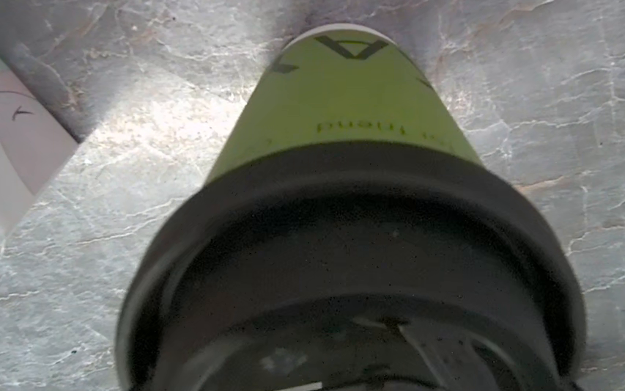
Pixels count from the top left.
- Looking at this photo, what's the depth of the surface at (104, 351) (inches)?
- Roughly 10.8 in
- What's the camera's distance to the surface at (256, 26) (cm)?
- Roughly 17.3 cm
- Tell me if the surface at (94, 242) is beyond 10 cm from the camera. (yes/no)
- Yes
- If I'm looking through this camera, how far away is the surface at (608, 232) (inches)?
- Roughly 8.6 in
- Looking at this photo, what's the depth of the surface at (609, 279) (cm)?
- Roughly 23.4 cm
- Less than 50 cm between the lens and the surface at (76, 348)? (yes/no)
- Yes
